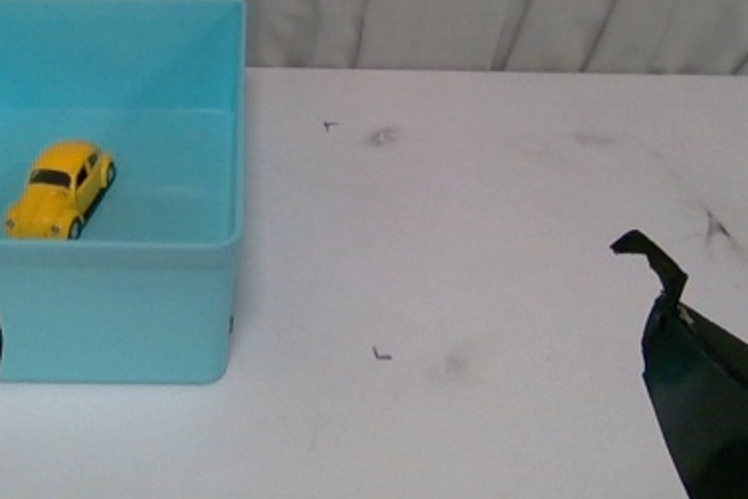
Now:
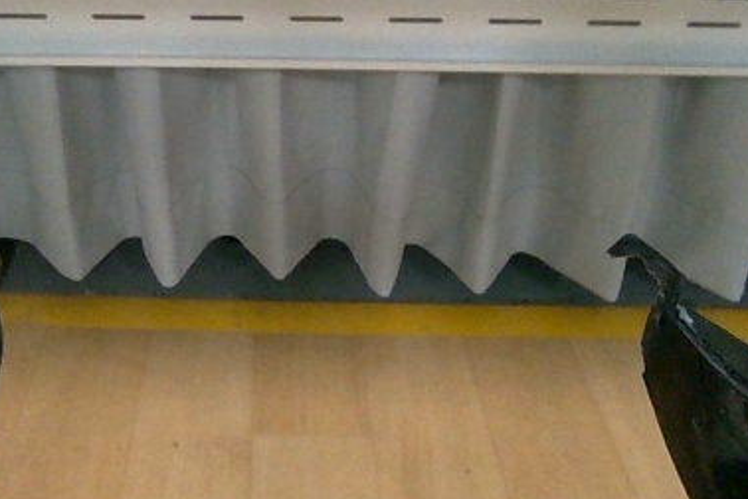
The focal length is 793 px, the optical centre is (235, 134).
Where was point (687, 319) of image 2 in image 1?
on the gripper
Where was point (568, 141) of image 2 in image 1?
hidden
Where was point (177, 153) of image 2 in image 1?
hidden
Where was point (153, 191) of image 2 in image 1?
hidden
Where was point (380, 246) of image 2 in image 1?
hidden
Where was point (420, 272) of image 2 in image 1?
hidden
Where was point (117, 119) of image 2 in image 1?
hidden
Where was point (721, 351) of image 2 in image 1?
on the gripper
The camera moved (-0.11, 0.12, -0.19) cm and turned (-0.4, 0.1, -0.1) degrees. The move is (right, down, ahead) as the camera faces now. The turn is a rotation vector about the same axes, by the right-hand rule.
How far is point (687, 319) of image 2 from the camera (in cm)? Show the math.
In image 1: it moves with the camera, so can't triangulate
Depth ≈ 9.0 cm
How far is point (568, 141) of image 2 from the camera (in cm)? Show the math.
In image 1: hidden, so can't triangulate
Depth ≈ 82.5 cm
